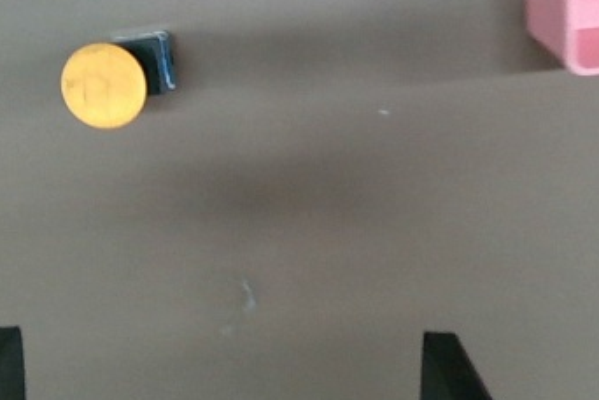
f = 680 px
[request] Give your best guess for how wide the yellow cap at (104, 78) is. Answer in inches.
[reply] Probably around 1.5 in.
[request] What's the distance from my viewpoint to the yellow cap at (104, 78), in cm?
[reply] Maybe 30.4 cm.
